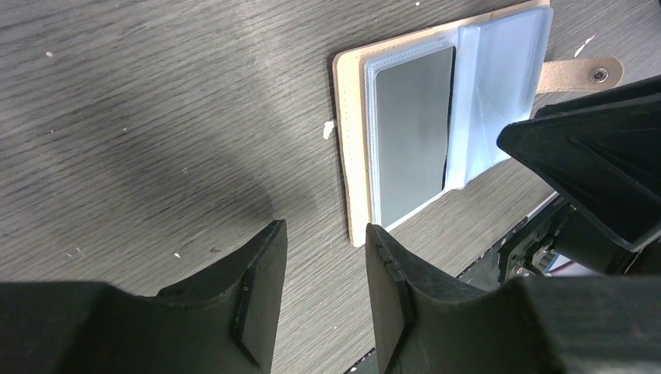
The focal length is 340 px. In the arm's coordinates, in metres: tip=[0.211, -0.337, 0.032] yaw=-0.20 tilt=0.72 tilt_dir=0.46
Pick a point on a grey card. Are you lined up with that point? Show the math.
Grey card: pixel (414, 83)
Spot straight below the gripper: (302, 212)
Gap right in the picture: about 0.056 m
Gap up in the picture: about 0.056 m
Picture right, in the arm's axes = (cos(yaw), sin(yaw)) = (cos(-0.20), sin(-0.20)) = (0.980, -0.199)
Picture up, in the arm's axes = (-sin(yaw), cos(yaw)) = (0.199, 0.980)
Move = gap right * picture right + gap up * picture up = 0.056 * (0.980, -0.199) + 0.056 * (0.199, 0.980) = (0.066, 0.044) m
Target = tip + move = (0.211, -0.337) + (0.066, 0.044) = (0.277, -0.293) m
Distance to move = sqrt(0.066^2 + 0.044^2) = 0.079 m
Lined up (within 0.02 m)? 0.079 >= 0.02, so no
